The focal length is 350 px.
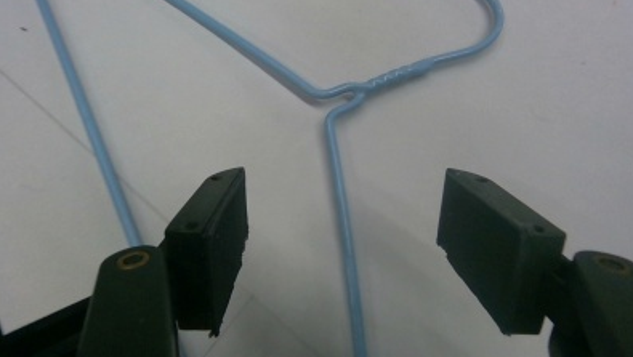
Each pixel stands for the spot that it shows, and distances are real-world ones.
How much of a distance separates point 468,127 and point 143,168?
0.144 metres

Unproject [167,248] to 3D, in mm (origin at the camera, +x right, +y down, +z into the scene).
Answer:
(-29, 14, 68)

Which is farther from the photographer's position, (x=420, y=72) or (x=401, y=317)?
(x=420, y=72)

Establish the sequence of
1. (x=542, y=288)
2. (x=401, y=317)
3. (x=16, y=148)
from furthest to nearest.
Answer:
(x=16, y=148) → (x=401, y=317) → (x=542, y=288)

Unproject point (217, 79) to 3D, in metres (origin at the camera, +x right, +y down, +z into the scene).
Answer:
(-0.047, -0.047, 0.163)

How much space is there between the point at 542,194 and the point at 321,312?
10.2 cm

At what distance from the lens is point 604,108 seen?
0.153 meters

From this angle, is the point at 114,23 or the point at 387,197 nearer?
the point at 387,197

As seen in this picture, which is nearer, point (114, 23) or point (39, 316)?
point (39, 316)

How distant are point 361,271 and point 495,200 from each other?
71 mm

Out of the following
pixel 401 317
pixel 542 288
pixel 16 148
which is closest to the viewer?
pixel 542 288

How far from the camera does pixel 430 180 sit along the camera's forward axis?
0.147 meters

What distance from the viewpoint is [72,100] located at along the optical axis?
163mm

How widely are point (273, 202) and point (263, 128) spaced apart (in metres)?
0.034

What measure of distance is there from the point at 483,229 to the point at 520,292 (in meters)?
0.015

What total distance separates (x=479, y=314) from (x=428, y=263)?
0.085 ft

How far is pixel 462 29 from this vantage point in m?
0.165

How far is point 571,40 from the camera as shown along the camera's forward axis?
0.162m

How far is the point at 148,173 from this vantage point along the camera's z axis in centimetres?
15.2

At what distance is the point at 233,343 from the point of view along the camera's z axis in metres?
0.133

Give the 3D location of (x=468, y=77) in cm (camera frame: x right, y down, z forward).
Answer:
(6.9, -4.6, 15.9)

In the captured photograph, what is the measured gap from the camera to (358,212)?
0.145 m

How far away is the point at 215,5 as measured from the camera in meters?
0.173
